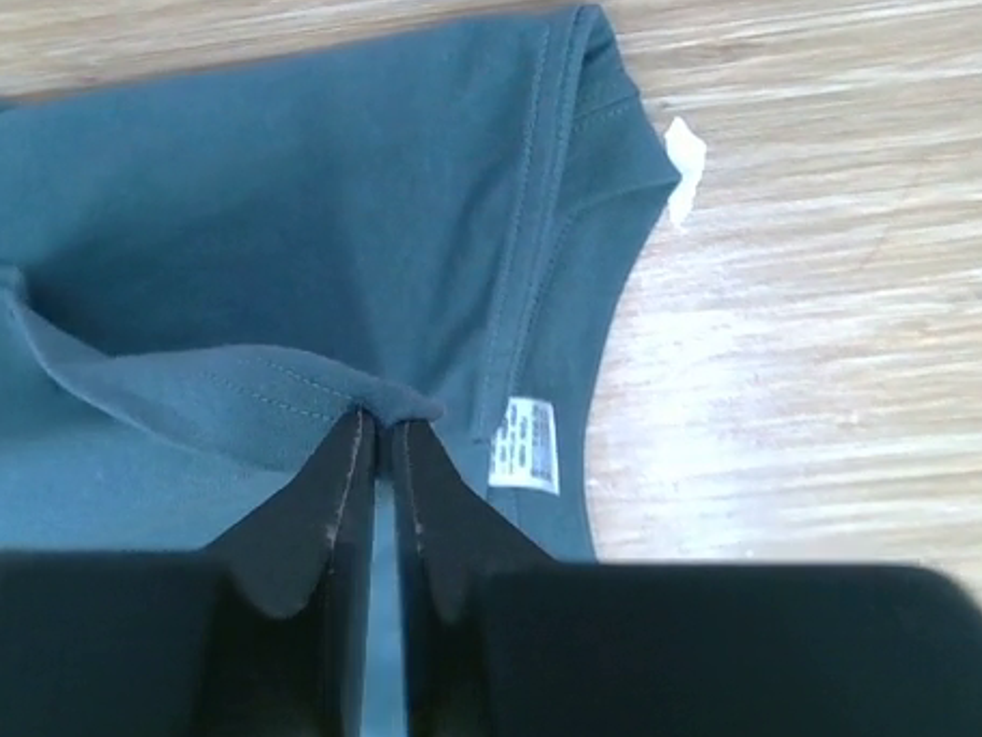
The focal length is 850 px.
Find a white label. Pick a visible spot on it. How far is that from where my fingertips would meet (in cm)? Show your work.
Where the fingertips would meet: at (379, 435), depth: about 14.9 cm
White label: at (524, 442), depth: about 24.4 cm
Ahead = object depth - fingertip depth = 24.4 - 14.9 = 9.5 cm
Right of the fingertips: about 4.0 cm
Down from the fingertips: about 1.4 cm
Total distance = sqrt(ahead^2 + right^2 + down^2) = sqrt(9.5^2 + 4.0^2 + 1.4^2) = 10.4 cm
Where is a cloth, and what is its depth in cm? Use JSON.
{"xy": [78, 322], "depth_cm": 24.9}
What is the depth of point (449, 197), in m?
0.232
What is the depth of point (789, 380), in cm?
24.4
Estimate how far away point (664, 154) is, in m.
0.227
